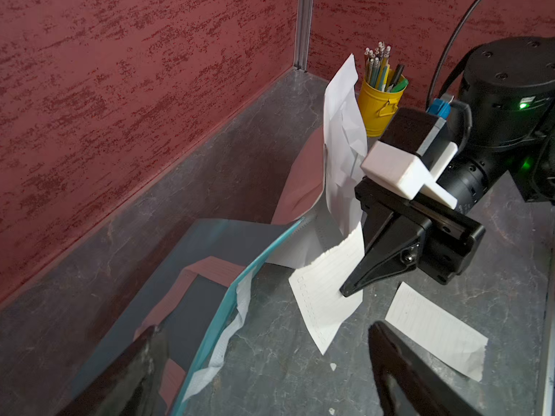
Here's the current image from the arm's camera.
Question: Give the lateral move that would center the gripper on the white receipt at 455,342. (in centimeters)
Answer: 28.6 centimeters right, approximately.

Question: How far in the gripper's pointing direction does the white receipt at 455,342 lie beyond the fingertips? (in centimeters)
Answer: Close to 17.3 centimeters.

